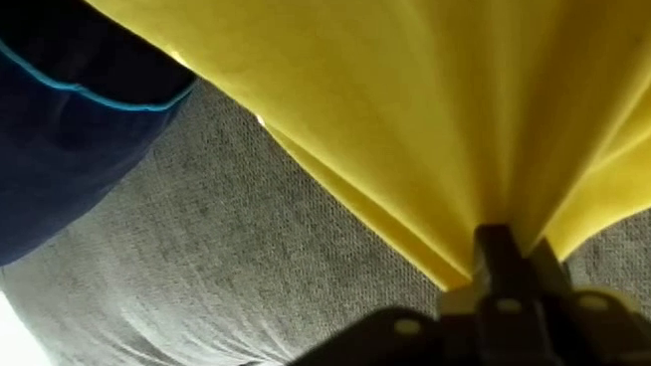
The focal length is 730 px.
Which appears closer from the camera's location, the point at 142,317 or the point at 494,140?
the point at 494,140

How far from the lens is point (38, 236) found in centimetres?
52.7

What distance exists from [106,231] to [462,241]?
0.496 m

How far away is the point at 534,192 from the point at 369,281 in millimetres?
325

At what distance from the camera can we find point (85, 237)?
2.111 feet

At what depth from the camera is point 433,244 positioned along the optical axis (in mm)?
169

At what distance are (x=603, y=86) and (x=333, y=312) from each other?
14.67 inches

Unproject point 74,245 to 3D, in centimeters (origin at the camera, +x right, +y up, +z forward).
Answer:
(-22.0, -5.5, 66.4)

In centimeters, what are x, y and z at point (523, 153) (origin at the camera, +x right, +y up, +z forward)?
(4.3, 0.6, 15.6)

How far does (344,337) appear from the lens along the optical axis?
4.65 inches

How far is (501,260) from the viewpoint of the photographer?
0.147 metres

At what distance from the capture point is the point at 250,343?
0.598 meters

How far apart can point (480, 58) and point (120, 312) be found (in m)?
0.583

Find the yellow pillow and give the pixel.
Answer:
(438, 13)

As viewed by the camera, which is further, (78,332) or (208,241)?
(78,332)

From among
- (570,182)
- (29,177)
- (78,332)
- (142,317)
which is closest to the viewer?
(570,182)

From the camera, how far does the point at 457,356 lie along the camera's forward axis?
0.120m

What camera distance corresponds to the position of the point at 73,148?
420mm
